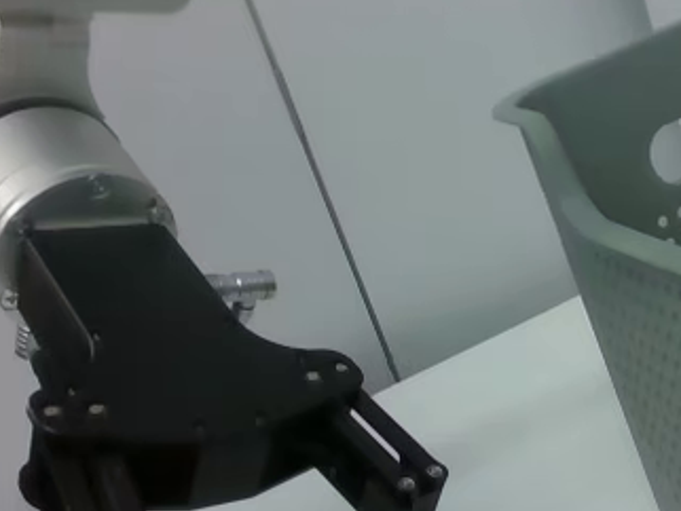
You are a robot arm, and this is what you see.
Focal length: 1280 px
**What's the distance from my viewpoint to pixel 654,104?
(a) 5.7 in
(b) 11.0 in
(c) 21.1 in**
(c)

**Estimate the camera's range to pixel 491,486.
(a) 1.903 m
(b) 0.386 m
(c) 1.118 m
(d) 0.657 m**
(d)

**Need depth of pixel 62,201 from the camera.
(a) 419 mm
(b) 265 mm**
(a)

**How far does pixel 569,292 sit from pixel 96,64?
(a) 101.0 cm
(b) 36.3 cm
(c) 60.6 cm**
(b)

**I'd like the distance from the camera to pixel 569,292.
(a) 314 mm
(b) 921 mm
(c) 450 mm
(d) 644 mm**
(b)

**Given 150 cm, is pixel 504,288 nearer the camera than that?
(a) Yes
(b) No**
(a)

